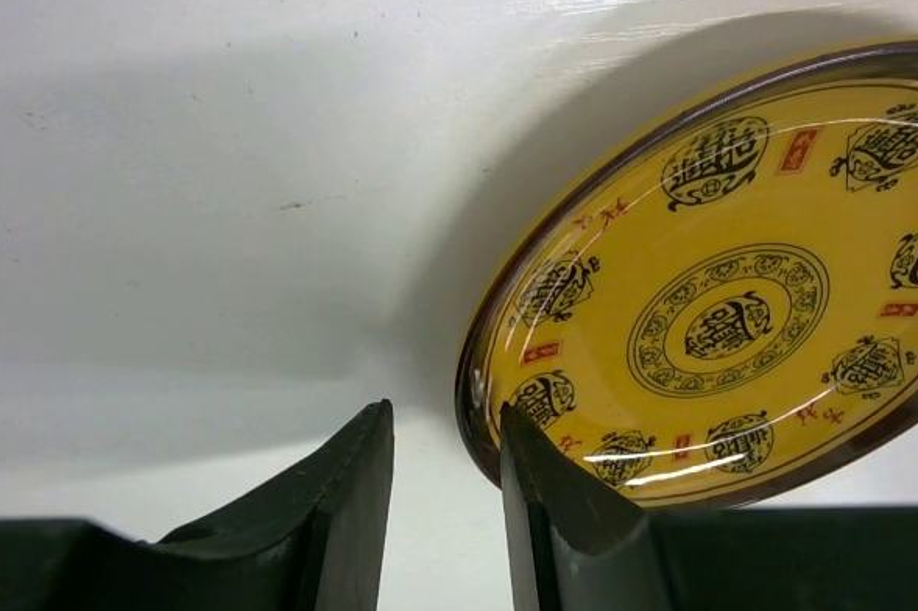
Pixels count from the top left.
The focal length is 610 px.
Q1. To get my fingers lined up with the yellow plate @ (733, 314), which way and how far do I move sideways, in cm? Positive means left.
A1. -7.0

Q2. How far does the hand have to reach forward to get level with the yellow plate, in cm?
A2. 1.8

